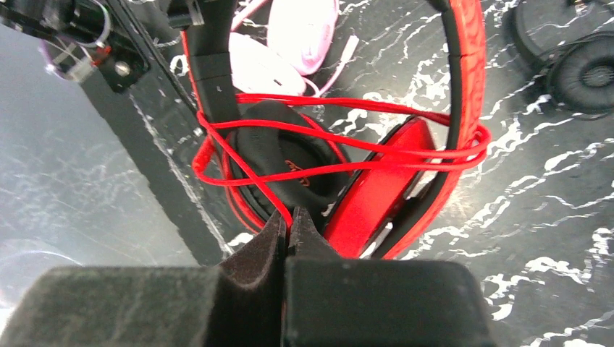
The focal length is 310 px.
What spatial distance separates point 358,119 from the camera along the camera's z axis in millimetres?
403

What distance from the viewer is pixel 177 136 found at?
1.484 feet

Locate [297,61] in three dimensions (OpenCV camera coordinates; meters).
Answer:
(-0.011, -0.122, 0.330)

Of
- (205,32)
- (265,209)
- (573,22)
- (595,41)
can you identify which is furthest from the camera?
(573,22)

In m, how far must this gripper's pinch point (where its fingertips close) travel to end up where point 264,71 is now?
0.22

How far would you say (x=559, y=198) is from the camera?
369 millimetres

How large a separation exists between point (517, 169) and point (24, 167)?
72.7 centimetres

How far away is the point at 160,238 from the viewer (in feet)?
1.54

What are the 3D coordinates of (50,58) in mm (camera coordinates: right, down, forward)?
(-397, -182, 479)

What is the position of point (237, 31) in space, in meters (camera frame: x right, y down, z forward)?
(-0.095, -0.196, 0.421)

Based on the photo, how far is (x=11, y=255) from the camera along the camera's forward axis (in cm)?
53.0

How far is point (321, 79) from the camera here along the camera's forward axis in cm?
40.7

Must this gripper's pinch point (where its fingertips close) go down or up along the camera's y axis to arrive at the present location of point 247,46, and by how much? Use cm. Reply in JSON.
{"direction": "up", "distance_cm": 15.0}

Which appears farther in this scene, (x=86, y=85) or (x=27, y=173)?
(x=27, y=173)

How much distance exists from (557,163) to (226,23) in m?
0.40

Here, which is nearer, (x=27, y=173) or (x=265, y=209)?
(x=265, y=209)

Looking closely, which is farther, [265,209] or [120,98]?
[120,98]

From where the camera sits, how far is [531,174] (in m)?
0.37

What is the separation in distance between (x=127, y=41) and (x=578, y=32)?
57.5 cm

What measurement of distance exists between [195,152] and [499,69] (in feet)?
1.34

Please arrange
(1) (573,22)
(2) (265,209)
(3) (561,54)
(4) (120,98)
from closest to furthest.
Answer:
(2) (265,209) → (3) (561,54) → (1) (573,22) → (4) (120,98)

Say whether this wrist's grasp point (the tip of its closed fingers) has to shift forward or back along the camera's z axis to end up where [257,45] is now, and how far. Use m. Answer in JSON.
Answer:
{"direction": "forward", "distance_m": 0.170}

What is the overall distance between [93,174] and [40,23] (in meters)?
0.22

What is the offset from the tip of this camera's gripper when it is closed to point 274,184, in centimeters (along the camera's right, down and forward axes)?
(-1.1, -1.3, 3.2)

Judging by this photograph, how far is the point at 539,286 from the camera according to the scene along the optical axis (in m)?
0.38

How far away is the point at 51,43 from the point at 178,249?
368mm

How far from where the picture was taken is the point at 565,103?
1.025 ft
